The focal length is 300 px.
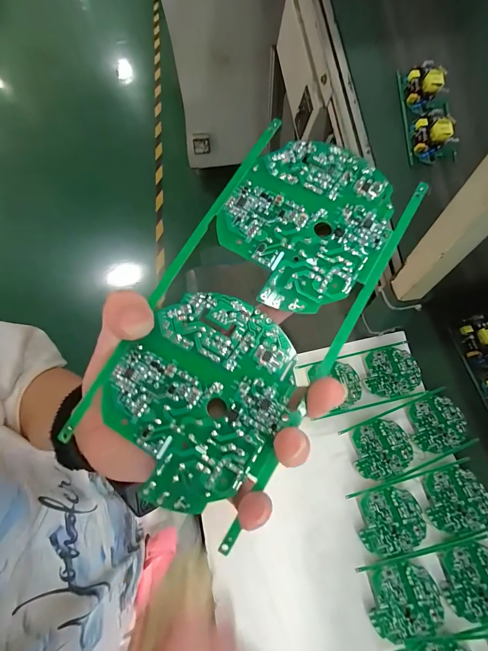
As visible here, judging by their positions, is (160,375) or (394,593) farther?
(394,593)

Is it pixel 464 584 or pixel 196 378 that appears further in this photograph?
pixel 464 584

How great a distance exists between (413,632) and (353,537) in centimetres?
11.7

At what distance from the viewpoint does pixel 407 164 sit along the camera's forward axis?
59.2cm

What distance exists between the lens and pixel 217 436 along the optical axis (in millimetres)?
138

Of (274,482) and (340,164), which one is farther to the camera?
(274,482)

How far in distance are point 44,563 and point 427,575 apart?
0.47 meters

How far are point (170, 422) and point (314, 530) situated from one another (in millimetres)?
439

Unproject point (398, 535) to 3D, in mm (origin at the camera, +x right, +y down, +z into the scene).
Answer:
(223, 303, 433)

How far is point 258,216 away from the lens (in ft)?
0.52

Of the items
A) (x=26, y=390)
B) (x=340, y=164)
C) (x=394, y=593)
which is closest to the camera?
(x=340, y=164)

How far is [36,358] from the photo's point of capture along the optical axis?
0.29 metres

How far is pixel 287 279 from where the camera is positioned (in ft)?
0.49

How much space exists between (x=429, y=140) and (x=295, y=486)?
677 mm

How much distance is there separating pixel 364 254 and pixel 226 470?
0.12m

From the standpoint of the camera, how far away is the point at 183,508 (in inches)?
5.26

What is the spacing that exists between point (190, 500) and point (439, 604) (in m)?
0.49

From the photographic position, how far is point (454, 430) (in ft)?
1.61

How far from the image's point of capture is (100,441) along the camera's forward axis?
166 mm

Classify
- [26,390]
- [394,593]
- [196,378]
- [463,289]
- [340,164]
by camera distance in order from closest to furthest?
[196,378] → [340,164] → [26,390] → [394,593] → [463,289]

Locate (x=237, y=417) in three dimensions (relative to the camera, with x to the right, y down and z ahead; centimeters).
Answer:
(-0.3, 4.3, 13.9)

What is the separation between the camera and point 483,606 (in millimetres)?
398

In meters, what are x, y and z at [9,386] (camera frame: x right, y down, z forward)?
(-0.207, 0.054, 0.264)
